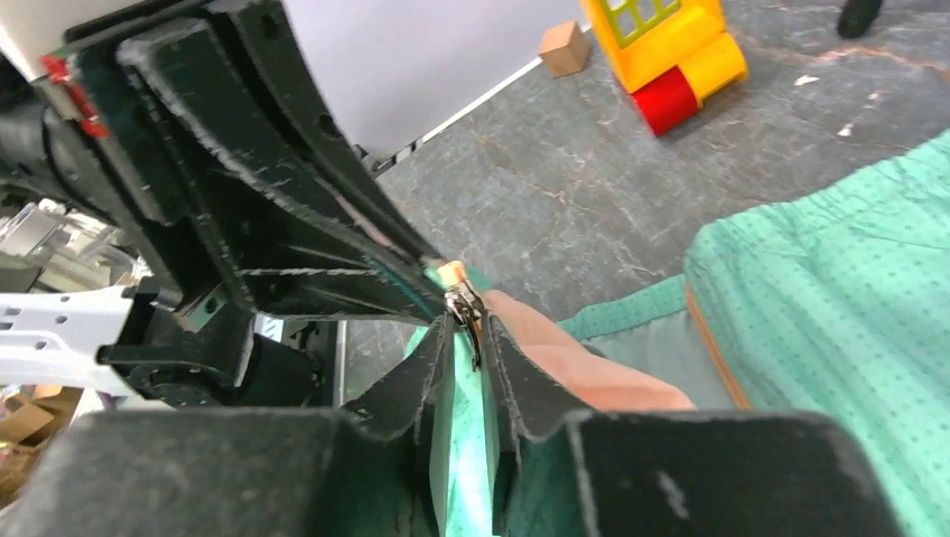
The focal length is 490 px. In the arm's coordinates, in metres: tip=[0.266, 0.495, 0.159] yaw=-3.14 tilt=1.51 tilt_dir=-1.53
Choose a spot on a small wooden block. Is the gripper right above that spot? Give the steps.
Small wooden block: at (565, 45)
Where the gripper would land: (468, 325)
Offset right in the image ~ 0.020 m
Offset up in the image ~ 0.304 m
Image right, in the arm's axes = (cos(yaw), sin(yaw)) = (cos(-3.14), sin(-3.14)) = (-1.000, -0.002)
Image up, in the arm's axes = (-sin(yaw), cos(yaw)) = (0.002, -1.000)
Move = offset right * image right + offset up * image up = 0.020 * (-1.000, -0.002) + 0.304 * (0.002, -1.000) = (-0.019, -0.304) m
Goal = tip + move = (0.266, 0.495) + (-0.019, -0.304) = (0.247, 0.191) m
Length of the move = sqrt((-0.019)**2 + (-0.304)**2) = 0.305 m
Lined up (within 0.02 m)? 0.305 >= 0.02, so no
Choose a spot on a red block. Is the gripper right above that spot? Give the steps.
Red block: at (664, 100)
Where the gripper would land: (468, 325)
Offset right in the image ~ 0.074 m
Offset up in the image ~ 0.189 m
Image right, in the arm's axes = (cos(yaw), sin(yaw)) = (cos(-3.14), sin(-3.14)) = (-1.000, -0.002)
Image up, in the arm's axes = (-sin(yaw), cos(yaw)) = (0.002, -1.000)
Move = offset right * image right + offset up * image up = 0.074 * (-1.000, -0.002) + 0.189 * (0.002, -1.000) = (-0.074, -0.189) m
Goal = tip + move = (0.266, 0.495) + (-0.074, -0.189) = (0.192, 0.306) m
Length of the move = sqrt((-0.074)**2 + (-0.189)**2) = 0.203 m
Lined up (within 0.02 m)? 0.203 >= 0.02, so no
